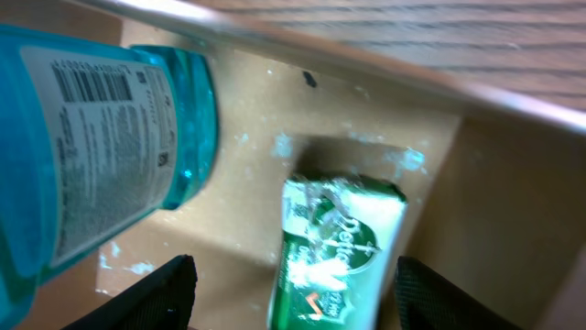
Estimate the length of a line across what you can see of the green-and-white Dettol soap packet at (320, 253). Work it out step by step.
Actual size: about 5.1 cm
Edges: (282, 249), (388, 261)
Size in pixels = sqrt((388 - 282)^2 + (261 - 249)^2) = 107 px
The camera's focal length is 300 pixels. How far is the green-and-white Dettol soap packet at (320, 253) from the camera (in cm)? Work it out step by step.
Depth = focal length * actual size / size in pixels = 300 * 5.1 / 107 = 14.3 cm
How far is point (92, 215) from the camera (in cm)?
8.6
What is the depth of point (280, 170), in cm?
16.6
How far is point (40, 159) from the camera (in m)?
0.068
